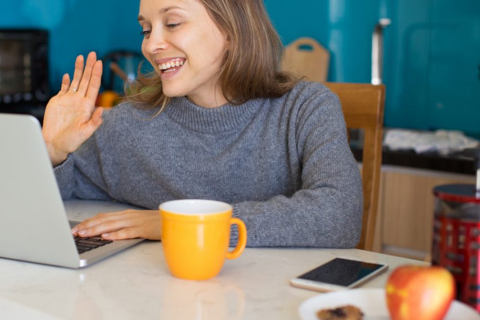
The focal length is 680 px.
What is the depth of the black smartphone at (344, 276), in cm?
86.4
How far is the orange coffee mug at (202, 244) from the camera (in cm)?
83.9
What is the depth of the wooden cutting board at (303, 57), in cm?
306.4
